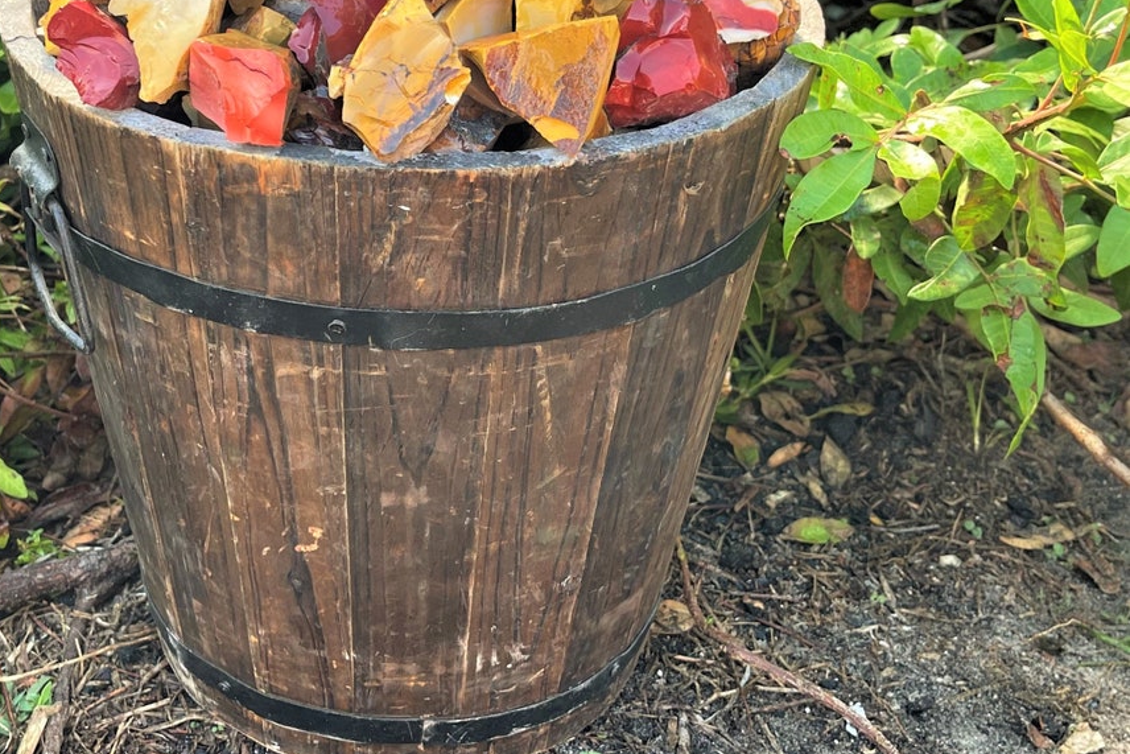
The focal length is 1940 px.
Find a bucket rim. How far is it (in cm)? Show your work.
Location: (437, 160)
Opposite edges: (9, 58), (797, 87)
Size in the image = √((797 - 9)² + (87 - 58)²) = 789 px
True size ≈ 28.4 cm
Depth = focal length · true size / size in the image = 1940 · 28.4 / 789 = 69.8 cm
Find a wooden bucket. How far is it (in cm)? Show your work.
Location: (400, 406)
Opposite edges: (40, 219), (683, 502)
Size in the image = √((683 - 40)² + (502 - 219)²) = 703 px
True size ≈ 26.6 cm
Depth = focal length · true size / size in the image = 1940 · 26.6 / 703 = 73.4 cm
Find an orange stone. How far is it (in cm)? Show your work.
Location: (401, 82)
Opposite edges: (380, 160), (423, 0)
Size in the image = √((423 - 380)² + (160 - 0)²) = 166 px
True size ≈ 5.6 cm
Depth = focal length · true size / size in the image = 1940 · 5.6 / 166 = 65.4 cm
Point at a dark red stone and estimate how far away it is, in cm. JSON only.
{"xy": [667, 58], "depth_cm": 68.6}
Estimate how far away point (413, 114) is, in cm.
65.7
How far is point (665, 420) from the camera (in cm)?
76.7
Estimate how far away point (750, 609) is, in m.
0.937
